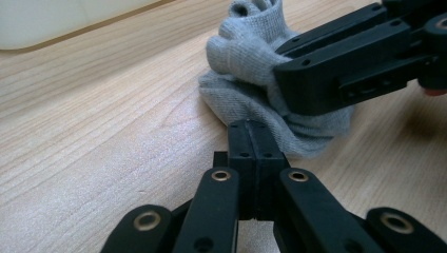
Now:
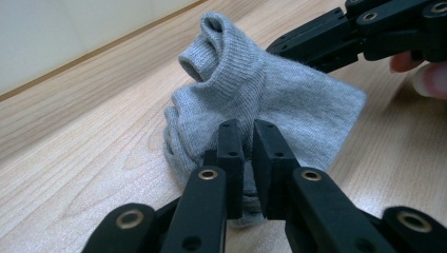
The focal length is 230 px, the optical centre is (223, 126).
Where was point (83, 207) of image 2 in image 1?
[178, 121]
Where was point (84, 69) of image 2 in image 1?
[163, 12]
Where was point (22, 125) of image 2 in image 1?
[116, 51]
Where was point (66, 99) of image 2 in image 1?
[150, 35]
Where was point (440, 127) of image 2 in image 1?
out of view
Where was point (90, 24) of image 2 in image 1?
out of view
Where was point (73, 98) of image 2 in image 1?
[156, 35]
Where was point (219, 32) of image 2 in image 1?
moved
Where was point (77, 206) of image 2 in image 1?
[172, 119]
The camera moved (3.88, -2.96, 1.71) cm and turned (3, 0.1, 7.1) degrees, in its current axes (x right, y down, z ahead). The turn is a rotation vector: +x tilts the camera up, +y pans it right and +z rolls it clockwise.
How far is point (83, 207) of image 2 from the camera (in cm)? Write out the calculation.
In image 1: (178, 121)
Lens distortion: small
With the camera's turn undone = (178, 121) rotated by (-3, -0.1, -7.1) degrees = (178, 139)
Disparity in x = 178 − 83 = 95 px
Pixels from centre = 178 − 223 = -45 px
Depth = (focal length × move right − pixels from centre × move ahead) ÷ disparity = (230 × 3.88 − (-45) × 1.71) ÷ 95 = (892.4 − (-76.95)) ÷ 95 = 969.35 ÷ 95 = 10.2 cm
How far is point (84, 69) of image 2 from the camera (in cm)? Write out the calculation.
In image 1: (163, 12)
Lens distortion: small
With the camera's turn undone = (163, 12) rotated by (-3, -0.1, -7.1) degrees = (151, 35)
Disparity in x = 151 − 84 = 67 px
Pixels from centre = 151 − 223 = -72 px
Depth = (focal length × move right − pixels from centre × move ahead) ÷ disparity = (230 × 3.88 − (-72) × 1.71) ÷ 67 = (892.4 − (-123.12)) ÷ 67 = 1015.52 ÷ 67 = 15.2 cm
